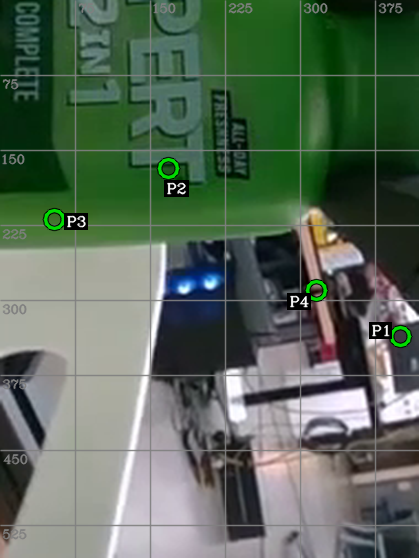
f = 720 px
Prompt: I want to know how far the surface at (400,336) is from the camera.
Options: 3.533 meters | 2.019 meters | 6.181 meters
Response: 3.533 meters

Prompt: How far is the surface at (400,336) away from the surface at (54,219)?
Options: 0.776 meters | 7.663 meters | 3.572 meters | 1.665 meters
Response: 3.572 meters

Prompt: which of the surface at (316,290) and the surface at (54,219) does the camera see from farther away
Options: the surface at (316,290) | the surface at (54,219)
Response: the surface at (316,290)

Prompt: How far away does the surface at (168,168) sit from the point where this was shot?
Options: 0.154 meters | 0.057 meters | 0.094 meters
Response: 0.094 meters

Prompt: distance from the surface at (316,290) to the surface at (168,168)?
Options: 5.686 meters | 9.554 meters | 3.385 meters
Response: 3.385 meters

